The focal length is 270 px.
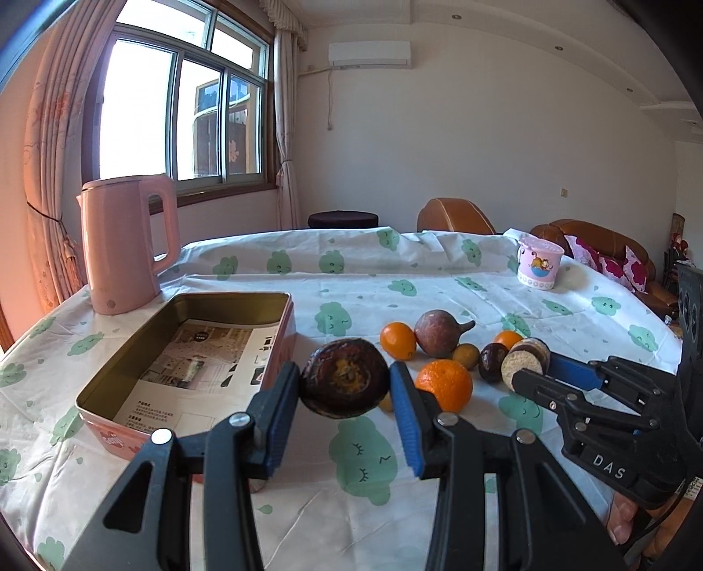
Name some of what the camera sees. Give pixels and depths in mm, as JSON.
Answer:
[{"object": "open pink tin", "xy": [281, 334], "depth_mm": 219}, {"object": "pink cartoon cup", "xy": [538, 266], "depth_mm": 406}, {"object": "pink kettle", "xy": [123, 251], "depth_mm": 306}, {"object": "dark round fruit", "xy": [345, 382], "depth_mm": 111}]

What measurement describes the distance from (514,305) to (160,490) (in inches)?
17.52

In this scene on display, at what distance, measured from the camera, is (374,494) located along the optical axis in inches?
5.14

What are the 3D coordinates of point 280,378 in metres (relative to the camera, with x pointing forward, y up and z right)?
(0.101, -0.031, -0.025)

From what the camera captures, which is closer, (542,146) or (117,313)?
(117,313)

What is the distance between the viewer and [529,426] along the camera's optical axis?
16.2 centimetres

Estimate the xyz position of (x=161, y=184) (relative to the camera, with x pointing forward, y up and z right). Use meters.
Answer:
(0.323, 0.183, -0.288)

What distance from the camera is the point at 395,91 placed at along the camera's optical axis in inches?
76.53

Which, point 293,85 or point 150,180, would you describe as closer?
point 150,180

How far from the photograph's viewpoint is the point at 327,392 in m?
0.109

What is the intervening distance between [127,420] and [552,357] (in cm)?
34.2

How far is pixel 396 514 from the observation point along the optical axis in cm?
11.7

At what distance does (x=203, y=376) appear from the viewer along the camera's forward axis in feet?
0.720

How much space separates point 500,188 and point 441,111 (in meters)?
0.935

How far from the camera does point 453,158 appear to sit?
2.131 meters

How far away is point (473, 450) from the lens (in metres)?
0.061

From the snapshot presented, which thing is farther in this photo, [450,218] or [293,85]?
[293,85]

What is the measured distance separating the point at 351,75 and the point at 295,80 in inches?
21.19
